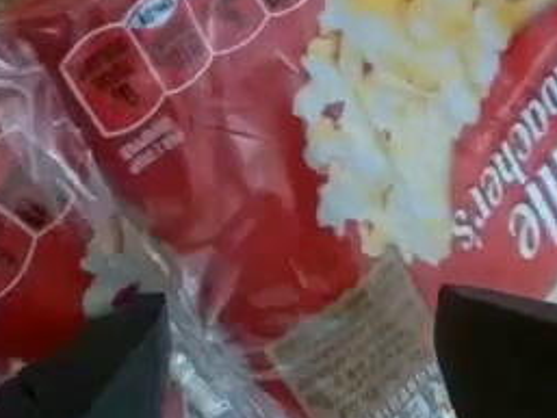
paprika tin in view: N
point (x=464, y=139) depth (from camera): 13.4cm
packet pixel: (x=447, y=107)
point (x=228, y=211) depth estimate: 10.8cm
